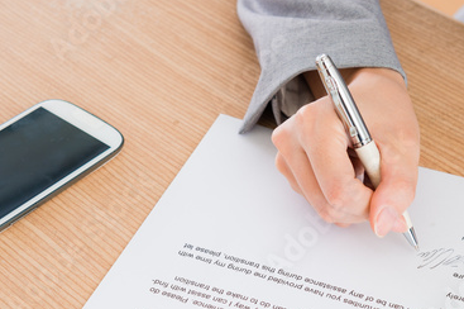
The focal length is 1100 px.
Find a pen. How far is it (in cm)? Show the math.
Pixel: (357, 128)
Edge pixels: (321, 55), (415, 247)
Size in the image = sqrt((415 - 321)^2 + (247 - 55)^2) = 214 px
True size ≈ 10.5 cm
Depth = focal length * true size / size in the image = 1100 * 10.5 / 214 = 54.0 cm
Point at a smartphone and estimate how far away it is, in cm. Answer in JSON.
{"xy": [5, 175], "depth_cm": 57.9}
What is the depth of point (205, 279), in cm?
53.9
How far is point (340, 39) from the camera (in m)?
0.608
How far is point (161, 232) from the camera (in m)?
0.560
